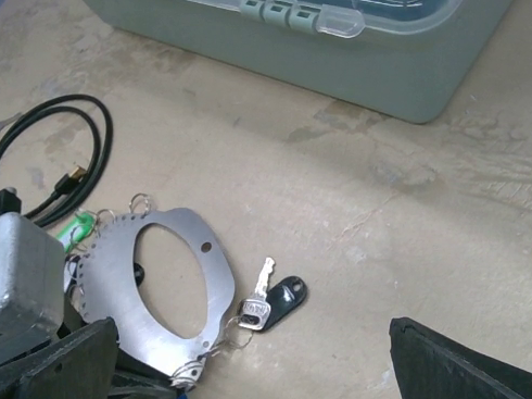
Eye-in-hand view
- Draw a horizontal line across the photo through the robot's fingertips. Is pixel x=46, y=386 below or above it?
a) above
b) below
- b)
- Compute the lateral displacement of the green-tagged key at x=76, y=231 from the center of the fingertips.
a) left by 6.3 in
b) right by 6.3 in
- a)
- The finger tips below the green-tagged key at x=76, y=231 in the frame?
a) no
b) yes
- b)
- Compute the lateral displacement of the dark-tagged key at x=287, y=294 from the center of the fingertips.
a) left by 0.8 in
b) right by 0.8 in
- b)
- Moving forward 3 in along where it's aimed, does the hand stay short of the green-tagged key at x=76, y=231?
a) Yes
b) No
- a)
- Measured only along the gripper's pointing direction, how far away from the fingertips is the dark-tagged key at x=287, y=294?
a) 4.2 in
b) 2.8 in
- a)
